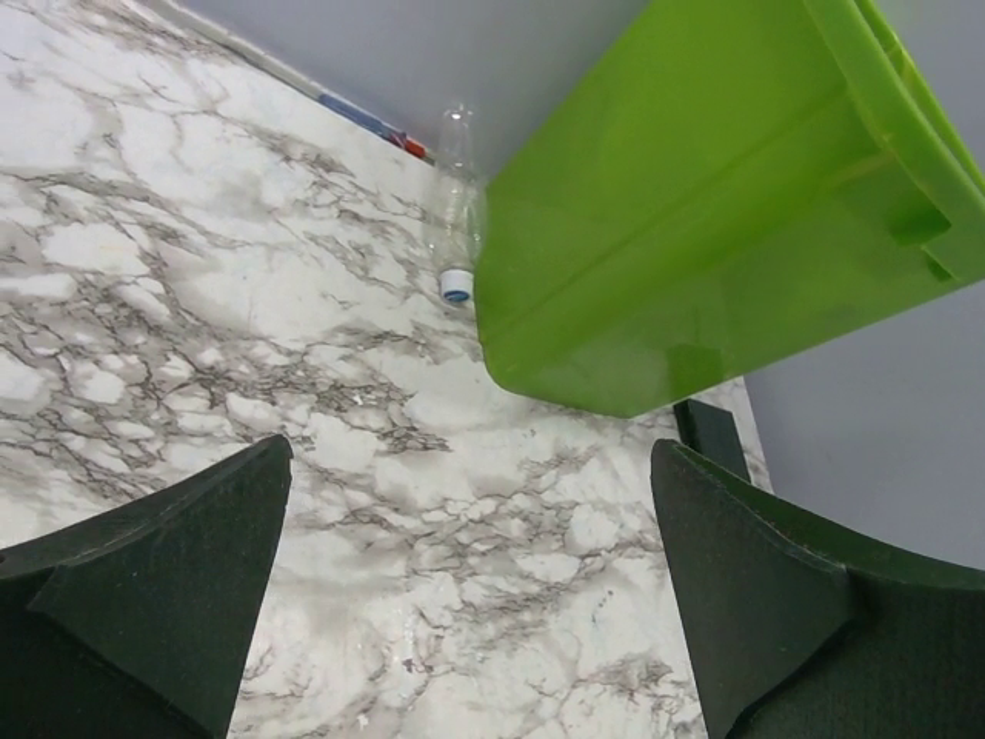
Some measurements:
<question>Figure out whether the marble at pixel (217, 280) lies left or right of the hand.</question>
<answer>left</answer>
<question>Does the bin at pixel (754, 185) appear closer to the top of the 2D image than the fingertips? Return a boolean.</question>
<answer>True</answer>
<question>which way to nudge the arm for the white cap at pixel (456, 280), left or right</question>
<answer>left</answer>
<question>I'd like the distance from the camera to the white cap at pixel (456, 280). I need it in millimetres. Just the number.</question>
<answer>568</answer>
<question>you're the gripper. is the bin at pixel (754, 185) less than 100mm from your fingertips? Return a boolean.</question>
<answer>False</answer>
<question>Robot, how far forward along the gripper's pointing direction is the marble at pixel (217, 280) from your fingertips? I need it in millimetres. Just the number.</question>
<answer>255</answer>
